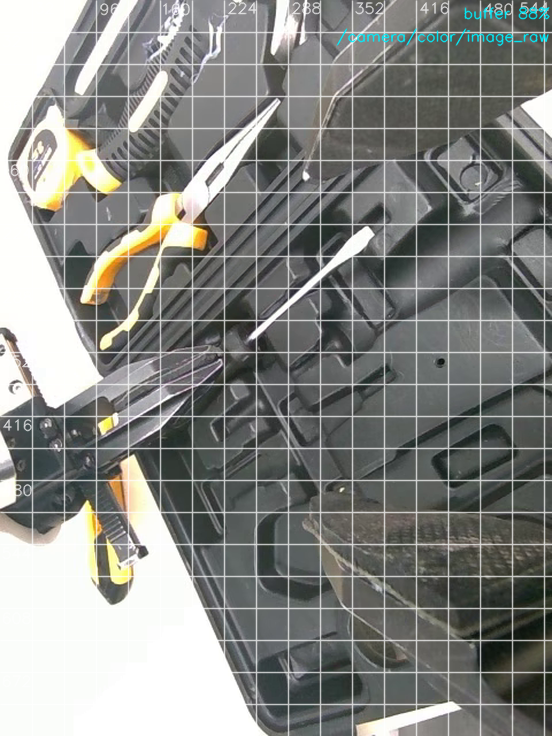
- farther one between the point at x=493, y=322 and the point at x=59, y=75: The point at x=59, y=75
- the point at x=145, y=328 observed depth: 23.2 centimetres
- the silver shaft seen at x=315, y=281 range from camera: 19.0 centimetres
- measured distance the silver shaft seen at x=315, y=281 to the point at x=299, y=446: 7.5 centimetres
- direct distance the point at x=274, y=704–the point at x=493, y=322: 19.4 centimetres
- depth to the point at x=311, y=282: 19.1 centimetres
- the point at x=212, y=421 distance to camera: 22.2 centimetres
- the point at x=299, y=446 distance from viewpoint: 20.8 centimetres
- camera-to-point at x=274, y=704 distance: 20.7 centimetres
